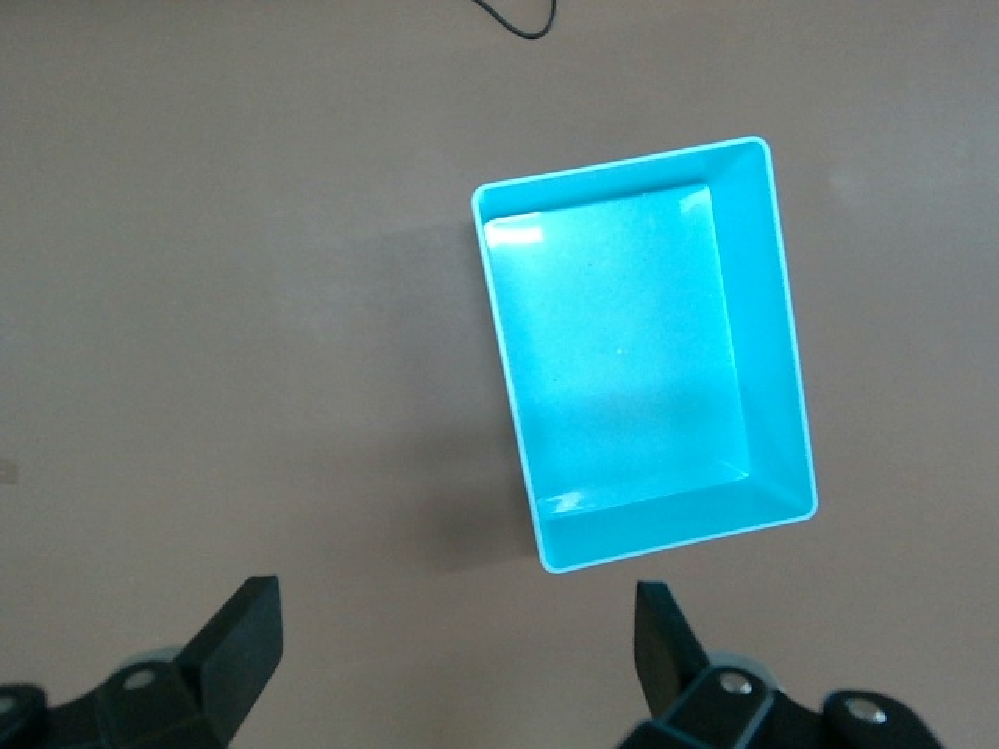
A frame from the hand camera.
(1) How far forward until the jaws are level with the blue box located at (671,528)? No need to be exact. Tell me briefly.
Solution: The blue box is 0.35 m ahead.
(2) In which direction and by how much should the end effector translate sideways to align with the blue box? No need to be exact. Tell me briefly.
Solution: About 0.16 m to the right, I think.
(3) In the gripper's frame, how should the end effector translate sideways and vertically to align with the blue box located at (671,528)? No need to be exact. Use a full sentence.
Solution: Move the gripper 0.16 m to the right and 0.12 m down.
